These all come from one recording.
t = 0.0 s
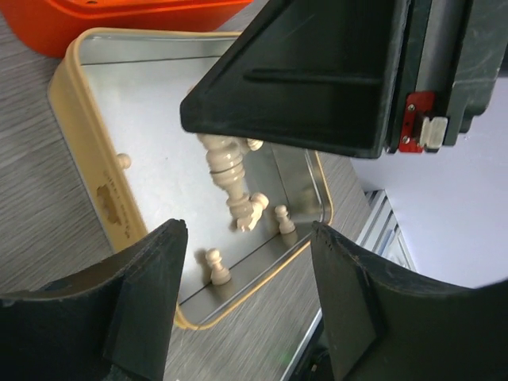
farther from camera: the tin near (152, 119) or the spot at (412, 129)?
The tin near (152, 119)

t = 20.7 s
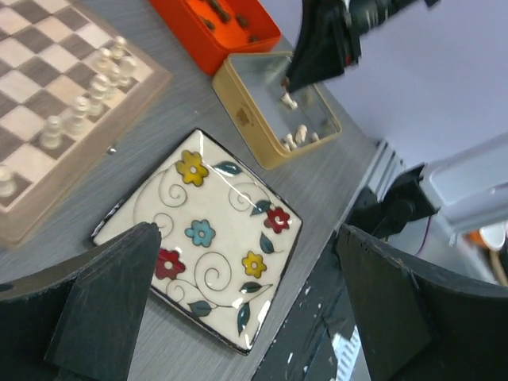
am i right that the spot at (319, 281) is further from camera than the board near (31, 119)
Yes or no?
Yes

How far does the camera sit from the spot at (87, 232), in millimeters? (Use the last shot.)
Approximately 315 mm

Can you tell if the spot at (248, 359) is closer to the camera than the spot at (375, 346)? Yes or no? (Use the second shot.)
No

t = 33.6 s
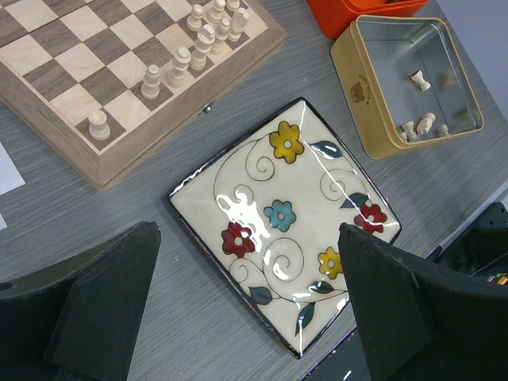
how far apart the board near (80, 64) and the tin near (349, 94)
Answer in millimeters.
Approximately 324 mm

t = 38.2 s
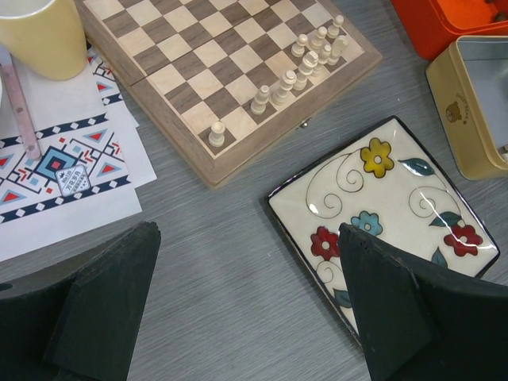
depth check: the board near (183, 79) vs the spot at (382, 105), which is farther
The spot at (382, 105)

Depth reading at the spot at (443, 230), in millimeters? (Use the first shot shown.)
Approximately 510 mm

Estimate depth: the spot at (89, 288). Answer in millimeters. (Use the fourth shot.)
Approximately 86 mm

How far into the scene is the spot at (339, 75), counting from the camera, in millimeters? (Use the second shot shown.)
Approximately 433 mm

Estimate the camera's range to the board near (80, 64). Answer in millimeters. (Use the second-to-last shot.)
Approximately 284 mm

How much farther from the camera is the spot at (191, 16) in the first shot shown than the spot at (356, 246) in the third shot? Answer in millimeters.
103 mm

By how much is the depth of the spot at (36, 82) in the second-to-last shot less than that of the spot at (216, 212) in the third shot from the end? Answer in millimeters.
135 mm

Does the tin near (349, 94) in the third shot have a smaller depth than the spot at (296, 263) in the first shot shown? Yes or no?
No

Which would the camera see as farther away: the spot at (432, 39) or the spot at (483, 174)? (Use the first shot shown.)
The spot at (483, 174)

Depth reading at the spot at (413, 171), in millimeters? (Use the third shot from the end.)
Approximately 485 mm

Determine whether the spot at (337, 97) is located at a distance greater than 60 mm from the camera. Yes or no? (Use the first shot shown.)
Yes

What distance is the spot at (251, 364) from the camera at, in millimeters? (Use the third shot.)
Approximately 307 mm

